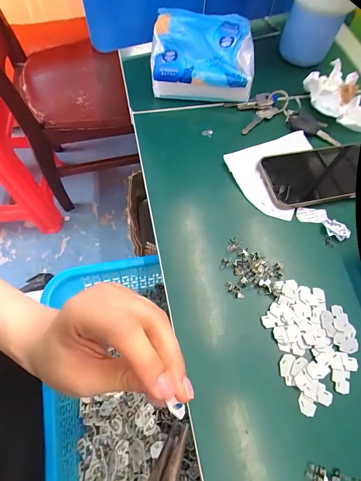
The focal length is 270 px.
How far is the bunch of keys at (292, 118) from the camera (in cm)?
39.6
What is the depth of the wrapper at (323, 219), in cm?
32.8
